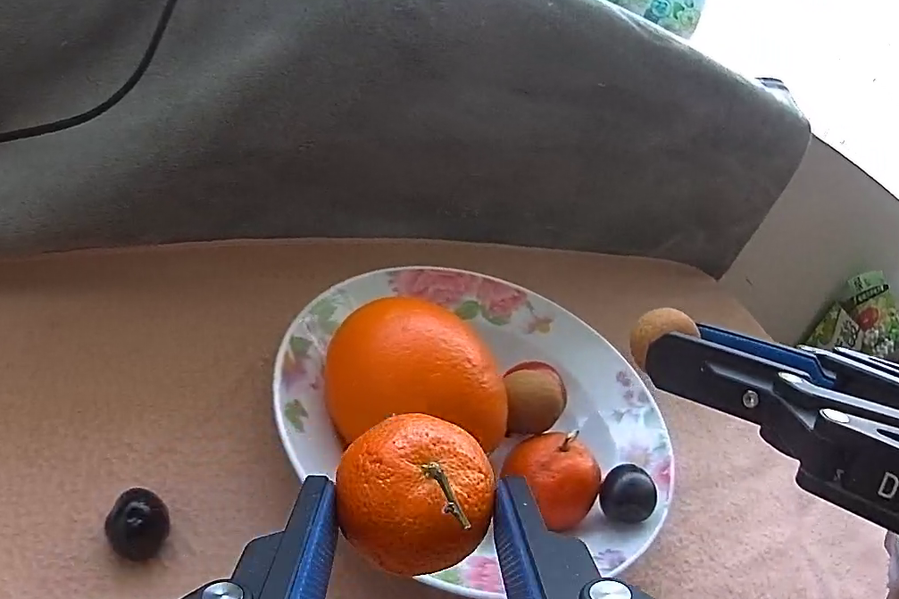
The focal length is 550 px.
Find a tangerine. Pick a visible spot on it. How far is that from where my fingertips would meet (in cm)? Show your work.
Where the fingertips would meet: at (416, 492), depth ~ 13.1 cm
Tangerine: at (416, 493), depth ~ 10.8 cm
Ahead = object depth - fingertip depth = 10.8 - 13.1 = -2.3 cm
Right of the fingertips ~ 0.0 cm
Down from the fingertips ~ -0.6 cm
Distance = sqrt(ahead**2 + right**2 + down**2) = sqrt((-2.3)**2 + 0.0**2 + (-0.6)**2) = 2.4 cm
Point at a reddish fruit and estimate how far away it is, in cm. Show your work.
Pixel: (532, 394)
Edge pixels: (533, 362), (538, 434)
Size in the image = sqrt((538 - 533)**2 + (434 - 362)**2) = 72 px
Actual size ~ 3.0 cm
Distance = focal length * actual size / size in the image = 550 * 3.0 / 72 = 22.9 cm
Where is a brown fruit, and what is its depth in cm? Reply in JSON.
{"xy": [659, 328], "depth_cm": 16.9}
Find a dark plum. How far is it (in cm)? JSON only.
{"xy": [138, 524], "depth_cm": 15.5}
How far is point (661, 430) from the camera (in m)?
0.24
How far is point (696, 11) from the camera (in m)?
0.44
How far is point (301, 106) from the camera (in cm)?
23.1
